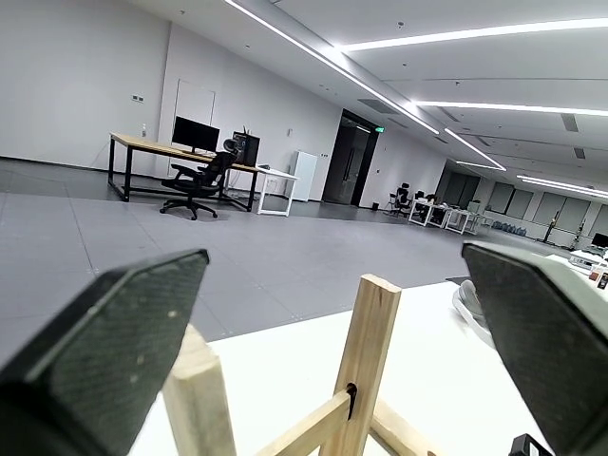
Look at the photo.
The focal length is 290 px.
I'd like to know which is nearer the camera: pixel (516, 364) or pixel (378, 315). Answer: pixel (516, 364)
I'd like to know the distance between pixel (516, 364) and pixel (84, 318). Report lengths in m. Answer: 0.091 m
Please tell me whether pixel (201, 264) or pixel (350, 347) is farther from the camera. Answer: pixel (350, 347)
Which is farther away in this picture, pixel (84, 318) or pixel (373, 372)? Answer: pixel (373, 372)
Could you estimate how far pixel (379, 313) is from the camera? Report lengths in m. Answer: 0.176 m
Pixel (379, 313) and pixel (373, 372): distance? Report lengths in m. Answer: 0.038 m
